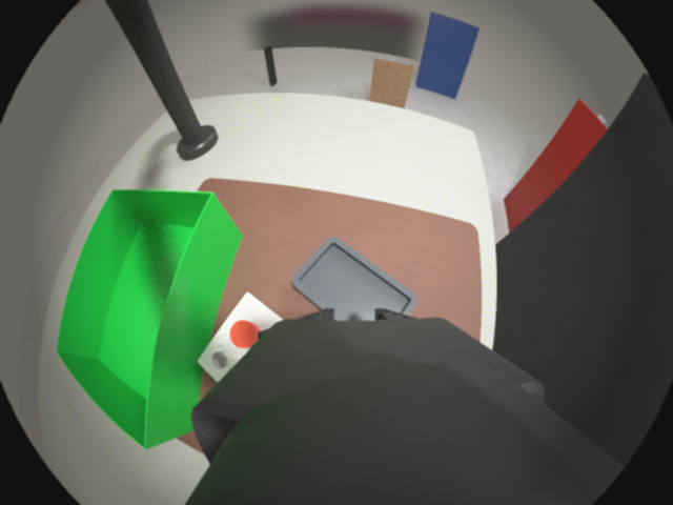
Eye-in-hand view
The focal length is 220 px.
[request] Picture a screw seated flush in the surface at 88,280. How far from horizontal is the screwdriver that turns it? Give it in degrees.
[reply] About 0°.
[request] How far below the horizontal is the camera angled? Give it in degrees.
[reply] About 65°.
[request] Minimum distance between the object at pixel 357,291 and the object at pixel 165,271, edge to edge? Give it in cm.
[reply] About 8.2 centimeters.
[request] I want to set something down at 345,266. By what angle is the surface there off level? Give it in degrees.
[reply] About 0°.
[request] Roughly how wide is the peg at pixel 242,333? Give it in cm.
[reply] About 2.6 centimeters.
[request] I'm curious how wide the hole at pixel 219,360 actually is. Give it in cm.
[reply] About 1.8 centimeters.
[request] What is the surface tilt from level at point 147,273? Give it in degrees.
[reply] About 0°.
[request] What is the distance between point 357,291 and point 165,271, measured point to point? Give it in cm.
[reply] About 25.3 centimeters.
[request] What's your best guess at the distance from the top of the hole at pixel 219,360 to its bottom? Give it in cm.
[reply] About 1.4 centimeters.
